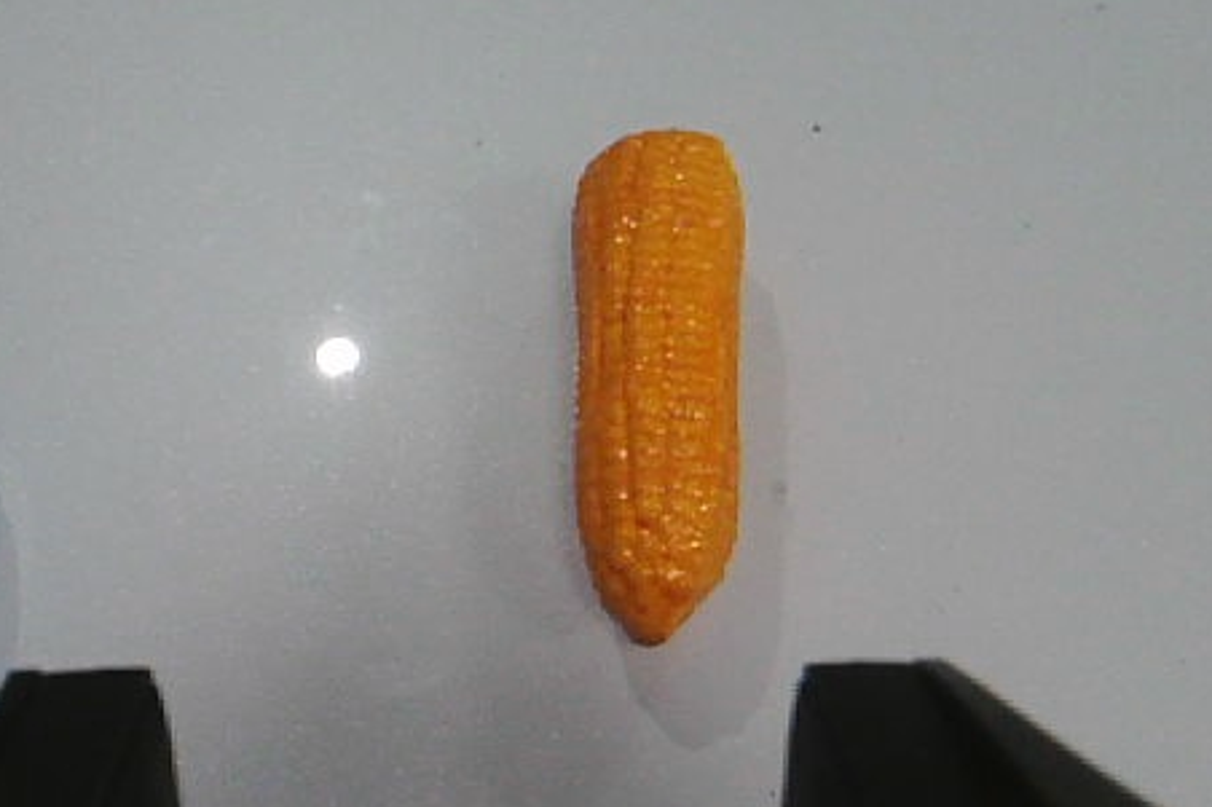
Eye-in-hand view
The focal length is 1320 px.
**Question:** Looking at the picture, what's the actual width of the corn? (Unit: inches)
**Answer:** 1.4in

